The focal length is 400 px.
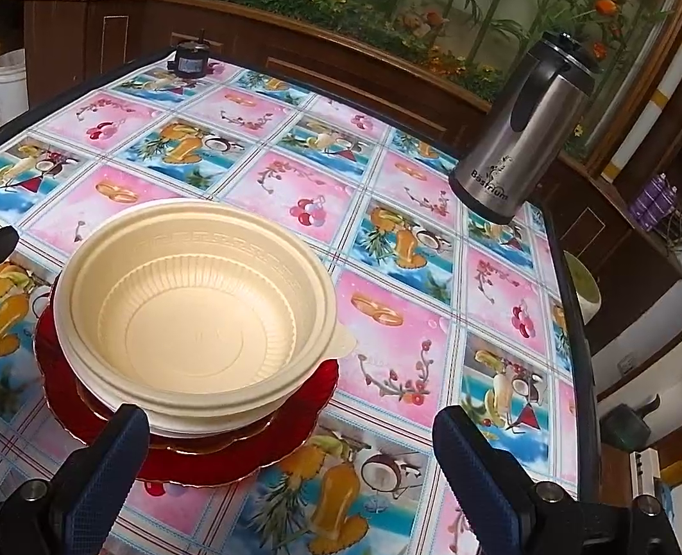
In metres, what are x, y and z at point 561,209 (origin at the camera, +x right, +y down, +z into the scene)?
(0.865, -0.269, 1.349)

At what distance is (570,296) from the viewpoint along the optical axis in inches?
21.29

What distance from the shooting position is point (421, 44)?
1.183 meters

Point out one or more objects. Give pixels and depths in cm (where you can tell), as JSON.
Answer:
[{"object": "plates", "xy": [297, 401]}, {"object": "bowls", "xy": [201, 310], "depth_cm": 23.6}, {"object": "steel flask", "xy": [521, 130], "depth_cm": 47.6}]

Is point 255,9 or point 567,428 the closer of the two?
point 567,428

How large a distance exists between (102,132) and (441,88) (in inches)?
43.82

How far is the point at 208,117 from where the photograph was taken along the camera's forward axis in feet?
1.679

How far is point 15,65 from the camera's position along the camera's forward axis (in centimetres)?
120.7

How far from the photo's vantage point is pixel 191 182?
0.404 m

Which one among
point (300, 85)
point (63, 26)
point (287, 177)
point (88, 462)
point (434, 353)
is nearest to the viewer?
point (88, 462)

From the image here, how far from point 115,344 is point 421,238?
38.2 centimetres

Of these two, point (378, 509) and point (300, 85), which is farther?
point (300, 85)

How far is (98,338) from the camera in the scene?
179 mm

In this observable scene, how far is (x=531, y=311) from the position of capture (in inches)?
18.88

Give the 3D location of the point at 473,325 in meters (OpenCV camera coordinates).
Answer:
(0.147, 0.051, 0.416)

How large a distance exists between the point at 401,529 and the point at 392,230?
1.088 ft

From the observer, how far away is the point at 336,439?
0.913 ft

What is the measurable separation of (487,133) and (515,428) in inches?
16.45
